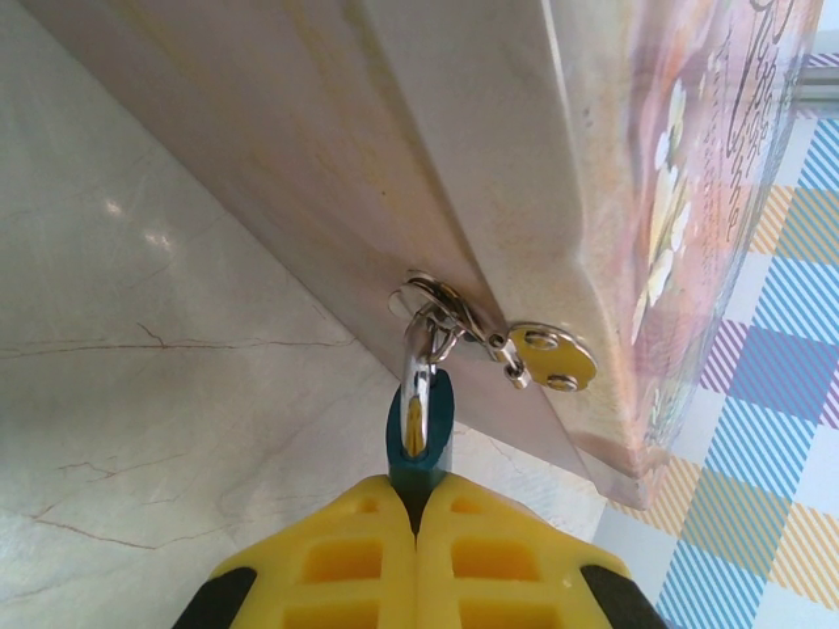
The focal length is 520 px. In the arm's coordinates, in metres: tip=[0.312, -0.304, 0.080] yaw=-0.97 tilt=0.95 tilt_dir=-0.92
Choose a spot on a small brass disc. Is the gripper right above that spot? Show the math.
Small brass disc: at (553, 355)
Where the gripper would land: (215, 404)
Error right in the picture ≈ 0.010 m
Error up in the picture ≈ 0.033 m
Picture right, in the arm's axes = (cos(yaw), sin(yaw)) = (cos(-0.97), sin(-0.97)) = (0.565, -0.825)
Picture up, in the arm's axes = (-sin(yaw), cos(yaw)) = (0.825, 0.565)
Move = error right · picture right + error up · picture up = 0.010 · (0.565, -0.825) + 0.033 · (0.825, 0.565) = (0.033, 0.010) m
Goal = tip + move = (0.312, -0.304) + (0.033, 0.010) = (0.345, -0.294) m
Length of the move = √(0.033² + 0.010²) = 0.034 m
Lined up (within 0.02 m)? 0.034 ≥ 0.02, so no
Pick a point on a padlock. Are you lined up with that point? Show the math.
Padlock: at (421, 444)
Where the gripper would land: (215, 404)
Error right in the picture ≈ -0.002 m
Error up in the picture ≈ 0.017 m (measured in the arm's xy plane; from this camera angle, the point appears below the landing spot)
Picture right, in the arm's axes = (cos(yaw), sin(yaw)) = (cos(-0.97), sin(-0.97)) = (0.565, -0.825)
Picture up, in the arm's axes = (-sin(yaw), cos(yaw)) = (0.825, 0.565)
Move = error right · picture right + error up · picture up = -0.002 · (0.565, -0.825) + 0.017 · (0.825, 0.565) = (0.013, 0.011) m
Goal = tip + move = (0.312, -0.304) + (0.013, 0.011) = (0.325, -0.293) m
Length of the move = √(0.013² + 0.011²) = 0.017 m
Lined up (within 0.02 m)? 0.017 < 0.02, so yes
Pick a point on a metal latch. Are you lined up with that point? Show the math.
Metal latch: at (442, 316)
Where the gripper would land: (215, 404)
Error right in the picture ≈ 0.005 m
Error up in the picture ≈ 0.036 m
Picture right, in the arm's axes = (cos(yaw), sin(yaw)) = (cos(-0.97), sin(-0.97)) = (0.565, -0.825)
Picture up, in the arm's axes = (-sin(yaw), cos(yaw)) = (0.825, 0.565)
Move = error right · picture right + error up · picture up = 0.005 · (0.565, -0.825) + 0.036 · (0.825, 0.565) = (0.033, 0.016) m
Goal = tip + move = (0.312, -0.304) + (0.033, 0.016) = (0.345, -0.288) m
Length of the move = √(0.033² + 0.016²) = 0.037 m
Lined up (within 0.02 m)? 0.037 ≥ 0.02, so no
